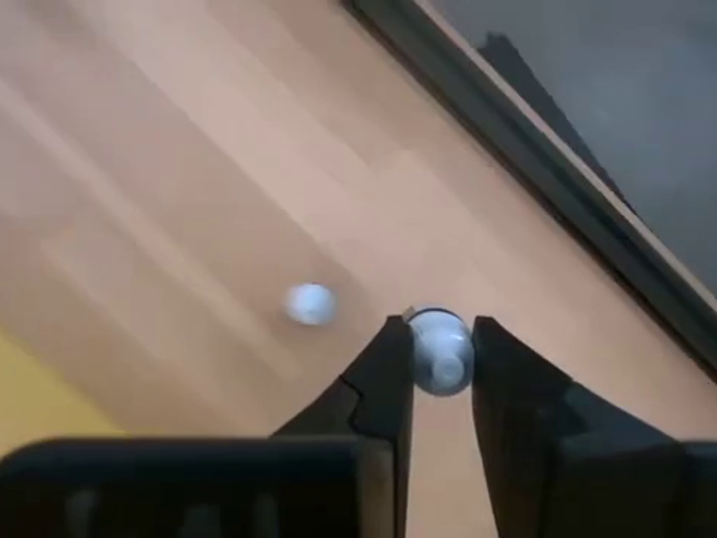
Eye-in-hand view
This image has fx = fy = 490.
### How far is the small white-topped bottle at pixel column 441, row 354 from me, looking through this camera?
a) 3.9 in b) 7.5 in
a

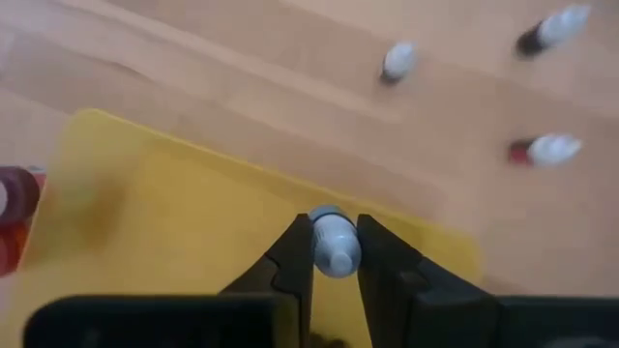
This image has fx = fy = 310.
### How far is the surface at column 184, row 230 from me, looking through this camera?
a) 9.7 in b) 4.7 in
a

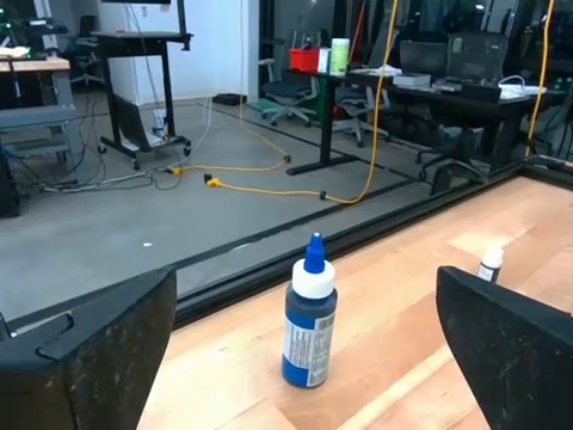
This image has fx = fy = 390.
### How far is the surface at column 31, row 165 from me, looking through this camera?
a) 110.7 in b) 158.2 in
a

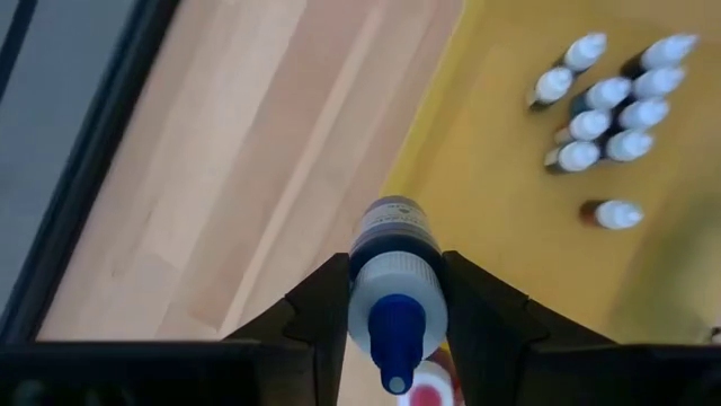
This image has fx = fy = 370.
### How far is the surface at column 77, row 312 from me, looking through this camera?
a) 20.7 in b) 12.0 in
b

